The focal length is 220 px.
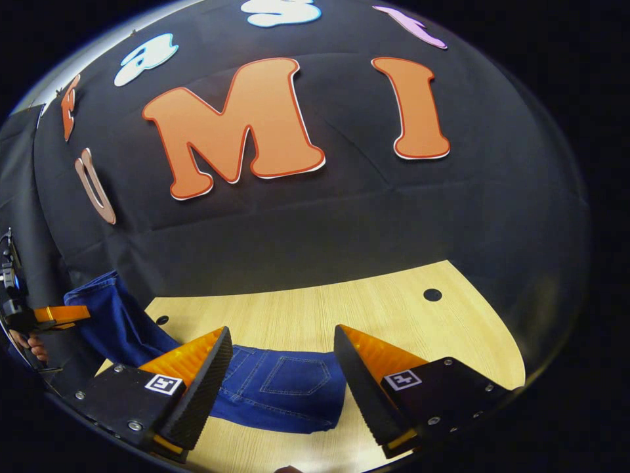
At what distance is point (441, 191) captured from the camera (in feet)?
1.50

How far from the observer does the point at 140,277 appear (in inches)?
22.77

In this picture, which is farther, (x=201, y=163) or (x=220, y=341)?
(x=201, y=163)

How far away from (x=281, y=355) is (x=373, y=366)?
38.5 cm

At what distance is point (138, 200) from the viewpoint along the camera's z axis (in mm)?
410

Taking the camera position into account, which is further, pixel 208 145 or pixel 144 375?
pixel 208 145

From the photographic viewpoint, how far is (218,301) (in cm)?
62.5

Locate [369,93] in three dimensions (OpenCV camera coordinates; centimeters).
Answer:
(12.8, -32.2, 32.1)

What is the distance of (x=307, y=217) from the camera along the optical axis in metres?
0.48

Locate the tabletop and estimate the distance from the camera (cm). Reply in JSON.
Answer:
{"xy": [366, 309], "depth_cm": 51.2}

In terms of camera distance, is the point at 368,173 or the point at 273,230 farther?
the point at 273,230

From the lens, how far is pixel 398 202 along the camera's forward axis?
47.1 centimetres

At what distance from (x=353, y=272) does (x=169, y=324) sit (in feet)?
2.05

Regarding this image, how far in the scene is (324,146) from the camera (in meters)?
0.39

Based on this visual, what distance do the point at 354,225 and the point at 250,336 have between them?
16.24 inches

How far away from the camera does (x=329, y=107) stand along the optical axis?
0.34 m

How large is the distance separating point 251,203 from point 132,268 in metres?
0.57

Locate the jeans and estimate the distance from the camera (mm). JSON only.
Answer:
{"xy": [281, 388], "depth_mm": 296}

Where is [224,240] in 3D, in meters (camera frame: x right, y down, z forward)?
(-0.232, 0.012, 0.503)
